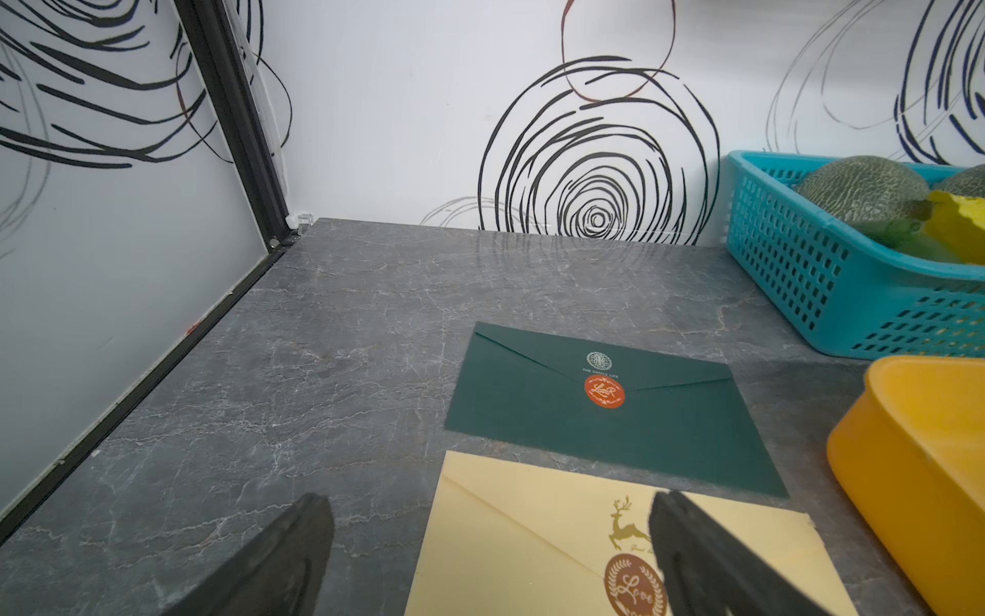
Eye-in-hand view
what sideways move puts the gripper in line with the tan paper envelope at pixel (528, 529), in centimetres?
2.1 cm right
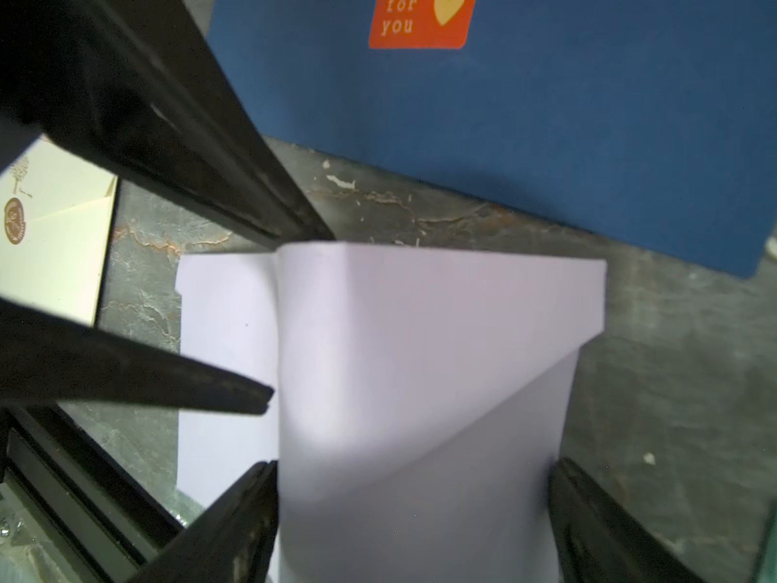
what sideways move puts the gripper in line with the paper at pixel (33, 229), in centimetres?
25.8 cm left
